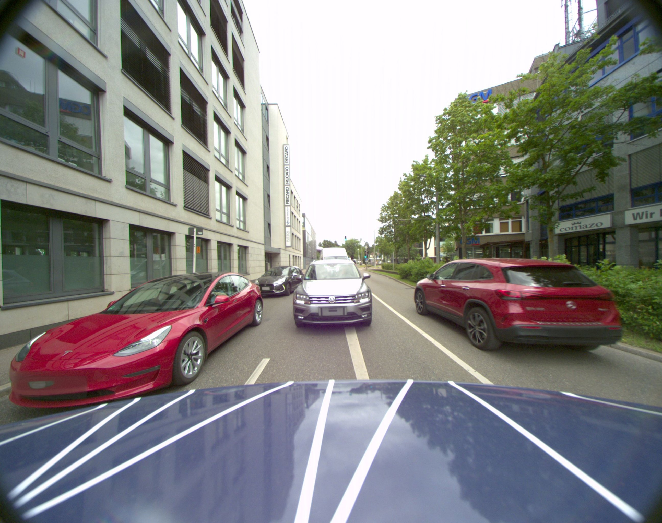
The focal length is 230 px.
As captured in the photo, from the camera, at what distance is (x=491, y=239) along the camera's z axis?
2710 centimetres

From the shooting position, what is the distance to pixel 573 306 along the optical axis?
2585 mm

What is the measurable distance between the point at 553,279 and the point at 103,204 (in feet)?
31.9

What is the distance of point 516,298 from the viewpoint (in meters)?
3.26

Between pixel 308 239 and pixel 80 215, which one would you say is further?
pixel 308 239

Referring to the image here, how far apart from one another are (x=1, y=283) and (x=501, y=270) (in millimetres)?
9090

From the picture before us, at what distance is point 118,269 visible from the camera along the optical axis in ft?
21.8

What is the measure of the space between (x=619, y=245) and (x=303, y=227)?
43175 mm

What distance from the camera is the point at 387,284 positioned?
17361mm

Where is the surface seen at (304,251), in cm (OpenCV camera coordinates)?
(-669, -291, 5579)

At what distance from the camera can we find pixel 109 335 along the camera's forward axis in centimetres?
300

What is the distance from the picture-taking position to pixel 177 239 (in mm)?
9233

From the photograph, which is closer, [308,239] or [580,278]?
[580,278]

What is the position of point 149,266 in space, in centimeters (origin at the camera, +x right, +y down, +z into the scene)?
(-632, 10, 803)

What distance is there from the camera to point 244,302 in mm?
5268

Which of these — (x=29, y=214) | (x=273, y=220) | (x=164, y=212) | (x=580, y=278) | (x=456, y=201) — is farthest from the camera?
(x=273, y=220)

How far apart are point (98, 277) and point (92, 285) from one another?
23cm

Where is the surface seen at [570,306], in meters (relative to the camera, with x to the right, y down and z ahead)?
(2.67, 0.48, 2.61)

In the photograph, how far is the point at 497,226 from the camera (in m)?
27.0

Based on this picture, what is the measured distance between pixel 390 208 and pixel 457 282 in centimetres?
3733

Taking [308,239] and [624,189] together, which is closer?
[624,189]

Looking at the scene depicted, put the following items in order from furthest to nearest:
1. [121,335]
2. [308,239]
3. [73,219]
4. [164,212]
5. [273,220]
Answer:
1. [308,239]
2. [273,220]
3. [164,212]
4. [73,219]
5. [121,335]

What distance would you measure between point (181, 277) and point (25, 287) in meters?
4.61
